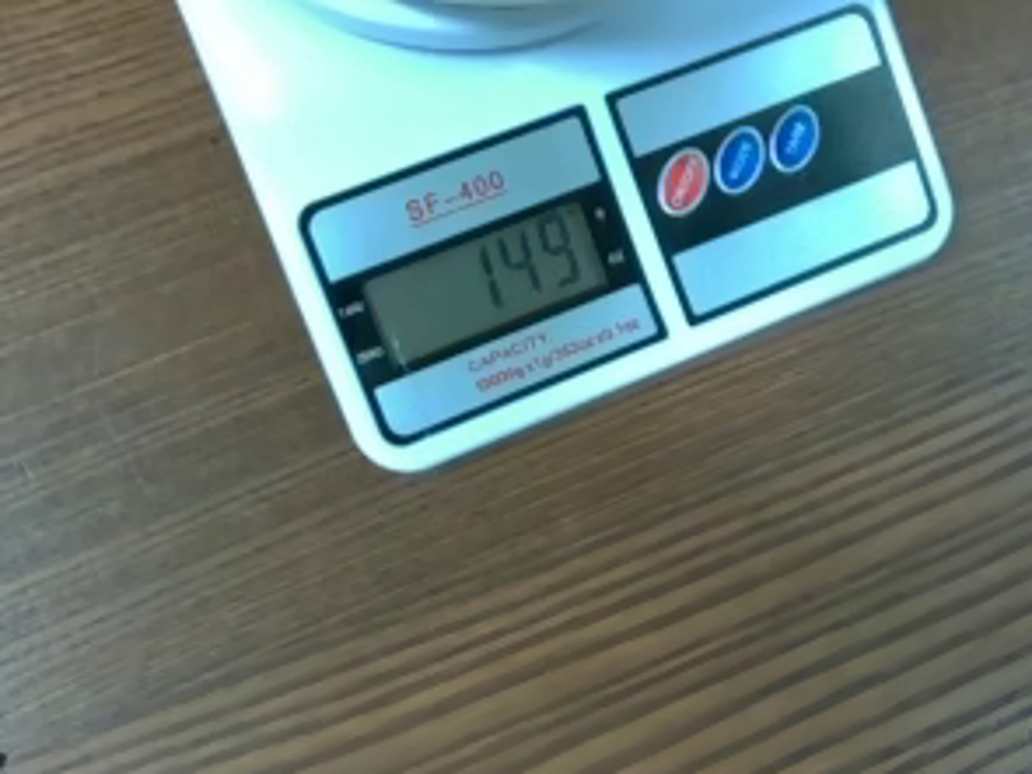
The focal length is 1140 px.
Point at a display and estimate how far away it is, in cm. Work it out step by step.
Position in the image: (519, 271)
Endpoints: (380, 326), (590, 240)
Size in the image = √((590 − 380)² + (326 − 240)²) = 227 px
Physical size ≈ 5.0 cm
Depth = focal length × physical size / size in the image = 1140 × 5.0 / 227 = 25.1 cm
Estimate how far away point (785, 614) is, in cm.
27.5
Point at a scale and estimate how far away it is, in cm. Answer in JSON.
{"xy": [571, 187], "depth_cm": 25.3}
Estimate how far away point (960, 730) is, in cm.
28.0
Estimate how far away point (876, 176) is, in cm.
26.6
